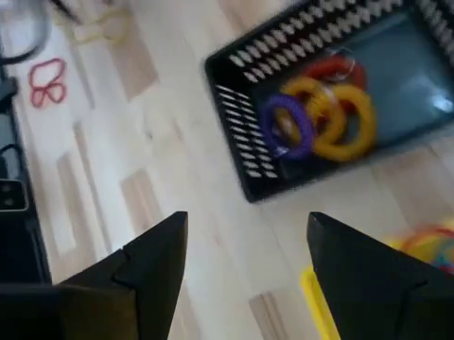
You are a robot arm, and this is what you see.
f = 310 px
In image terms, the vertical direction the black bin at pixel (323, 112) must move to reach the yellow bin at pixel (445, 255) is down.
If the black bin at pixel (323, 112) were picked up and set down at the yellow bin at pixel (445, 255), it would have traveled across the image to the right.
